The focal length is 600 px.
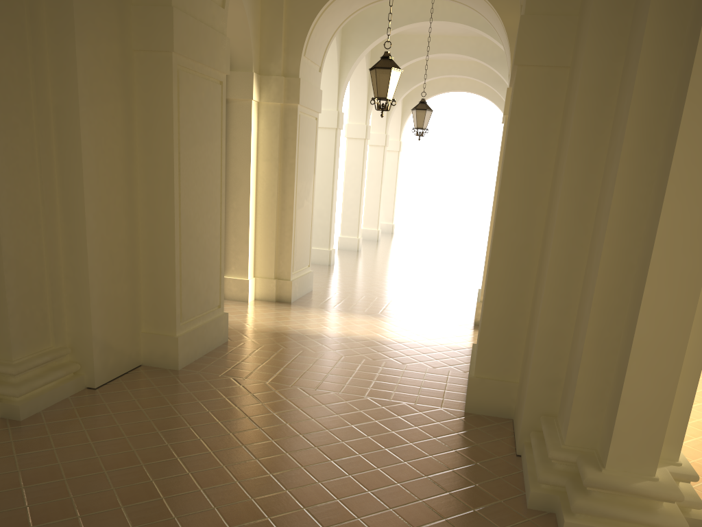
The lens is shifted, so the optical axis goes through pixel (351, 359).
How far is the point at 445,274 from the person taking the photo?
16.6 meters

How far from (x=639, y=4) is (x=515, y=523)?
388 centimetres

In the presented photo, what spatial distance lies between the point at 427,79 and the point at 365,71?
4.60 m

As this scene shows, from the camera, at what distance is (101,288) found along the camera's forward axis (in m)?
6.50

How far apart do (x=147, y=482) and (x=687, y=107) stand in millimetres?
4643

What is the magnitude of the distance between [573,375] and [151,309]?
4.95m

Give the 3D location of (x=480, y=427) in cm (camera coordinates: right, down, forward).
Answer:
(138, 73, 637)

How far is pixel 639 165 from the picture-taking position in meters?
4.20

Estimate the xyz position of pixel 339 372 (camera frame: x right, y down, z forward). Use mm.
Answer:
(-155, 176, 7773)

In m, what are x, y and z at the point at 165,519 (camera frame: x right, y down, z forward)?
(-1.34, 1.15, 4.33)

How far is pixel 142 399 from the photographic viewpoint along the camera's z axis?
6.44 m

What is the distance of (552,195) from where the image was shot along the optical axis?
5.65 meters

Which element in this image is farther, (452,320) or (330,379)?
(452,320)

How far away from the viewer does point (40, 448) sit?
5.22 meters

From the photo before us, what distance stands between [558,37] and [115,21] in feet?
14.4

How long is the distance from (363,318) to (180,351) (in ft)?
13.8

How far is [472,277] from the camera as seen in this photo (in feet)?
54.0

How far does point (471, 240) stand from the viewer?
26997 mm

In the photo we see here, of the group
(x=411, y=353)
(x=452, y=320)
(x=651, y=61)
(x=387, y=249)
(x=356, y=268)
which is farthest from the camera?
(x=387, y=249)

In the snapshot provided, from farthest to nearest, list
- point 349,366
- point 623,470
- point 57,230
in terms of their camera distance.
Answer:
point 349,366, point 57,230, point 623,470

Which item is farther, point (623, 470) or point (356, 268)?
point (356, 268)

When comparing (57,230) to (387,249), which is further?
(387,249)

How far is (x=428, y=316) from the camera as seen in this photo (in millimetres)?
11354
